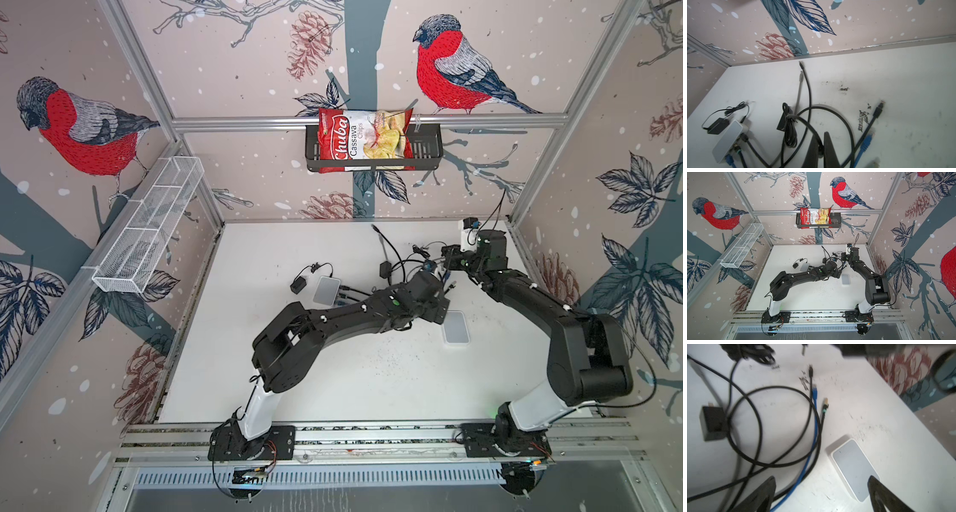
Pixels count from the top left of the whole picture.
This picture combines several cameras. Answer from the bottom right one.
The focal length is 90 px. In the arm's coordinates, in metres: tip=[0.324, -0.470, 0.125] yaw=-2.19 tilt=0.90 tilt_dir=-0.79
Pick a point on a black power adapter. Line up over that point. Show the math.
Black power adapter: pixel (711, 422)
Going straight down, the gripper lands at: (808, 475)
Gap right in the image ≈ -0.171 m
Gap up in the image ≈ 0.078 m
Image right, in the arm's axes = (cos(yaw), sin(yaw)) = (cos(-2.19), sin(-2.19)) = (-0.580, -0.814)
Image up, in the arm's axes = (-sin(yaw), cos(yaw)) = (0.814, -0.580)
Move = gap right · image right + gap up · image up = -0.171 · (-0.580, -0.814) + 0.078 · (0.814, -0.580) = (0.163, 0.094) m
New position = tip + move = (0.324, -0.470) + (0.163, 0.094) = (0.487, -0.376) m
Length of the move = √(0.163² + 0.094²) = 0.188 m
Lined up before moving (within 0.02 m)? 0.188 ≥ 0.02, so no
